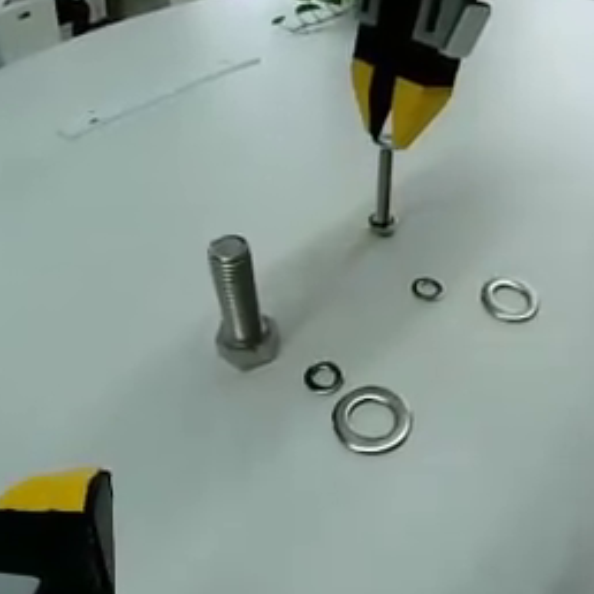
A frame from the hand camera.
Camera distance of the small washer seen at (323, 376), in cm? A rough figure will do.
~24 centimeters.
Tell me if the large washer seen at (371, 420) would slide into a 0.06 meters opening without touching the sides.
Yep.
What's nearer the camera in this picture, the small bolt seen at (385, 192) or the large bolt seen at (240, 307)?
The large bolt.
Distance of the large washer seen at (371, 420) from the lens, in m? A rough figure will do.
~0.22 meters.
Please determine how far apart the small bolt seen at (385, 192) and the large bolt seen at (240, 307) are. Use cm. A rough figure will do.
~13 centimeters.
